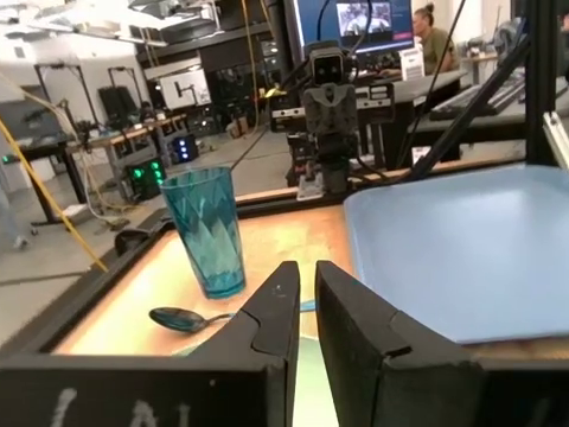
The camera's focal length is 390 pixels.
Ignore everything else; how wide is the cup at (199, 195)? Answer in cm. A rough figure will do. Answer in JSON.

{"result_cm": 7}

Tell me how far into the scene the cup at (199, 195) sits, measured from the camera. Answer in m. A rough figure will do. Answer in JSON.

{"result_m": 0.45}

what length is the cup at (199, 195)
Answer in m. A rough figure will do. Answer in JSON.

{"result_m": 0.17}

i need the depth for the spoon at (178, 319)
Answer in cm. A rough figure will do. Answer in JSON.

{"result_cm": 43}

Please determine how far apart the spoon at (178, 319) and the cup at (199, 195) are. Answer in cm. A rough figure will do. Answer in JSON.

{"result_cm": 14}

